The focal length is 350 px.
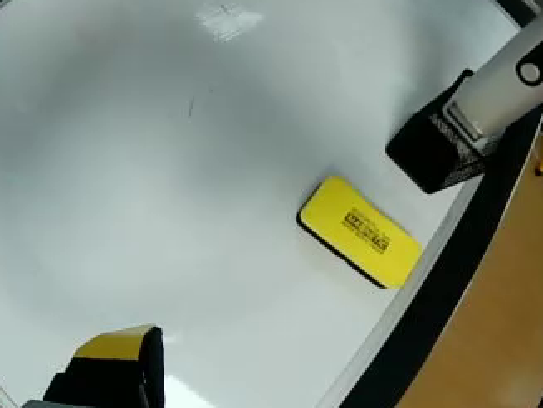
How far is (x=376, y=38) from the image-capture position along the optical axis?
0.372 meters

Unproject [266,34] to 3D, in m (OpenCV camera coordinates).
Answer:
(-0.013, -0.179, 0.343)

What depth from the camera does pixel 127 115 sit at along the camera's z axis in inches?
11.75

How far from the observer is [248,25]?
342 millimetres

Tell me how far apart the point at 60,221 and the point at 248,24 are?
0.270 meters

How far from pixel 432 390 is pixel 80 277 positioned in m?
1.263

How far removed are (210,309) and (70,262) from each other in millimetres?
128

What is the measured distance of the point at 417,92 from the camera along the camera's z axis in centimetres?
36.5

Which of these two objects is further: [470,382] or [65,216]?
[470,382]

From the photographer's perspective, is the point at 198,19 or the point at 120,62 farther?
the point at 198,19

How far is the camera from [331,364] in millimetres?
284

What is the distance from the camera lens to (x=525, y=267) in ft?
4.113

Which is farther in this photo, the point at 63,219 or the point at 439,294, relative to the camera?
the point at 439,294

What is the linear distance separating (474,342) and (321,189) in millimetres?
1256

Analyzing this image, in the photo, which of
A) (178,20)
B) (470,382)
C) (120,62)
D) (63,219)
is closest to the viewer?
(63,219)

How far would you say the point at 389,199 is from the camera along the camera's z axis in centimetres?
32.8

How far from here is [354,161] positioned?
0.329 meters

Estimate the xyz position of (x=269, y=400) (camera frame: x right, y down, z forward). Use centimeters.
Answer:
(-1.1, 16.7, 26.7)

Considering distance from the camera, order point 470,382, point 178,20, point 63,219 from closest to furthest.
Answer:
point 63,219, point 178,20, point 470,382

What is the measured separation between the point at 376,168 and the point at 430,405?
3.841 feet

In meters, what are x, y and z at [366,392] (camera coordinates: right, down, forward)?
(0.077, 0.176, 0.282)

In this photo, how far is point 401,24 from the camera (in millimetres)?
386

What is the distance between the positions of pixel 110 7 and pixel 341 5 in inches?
10.87
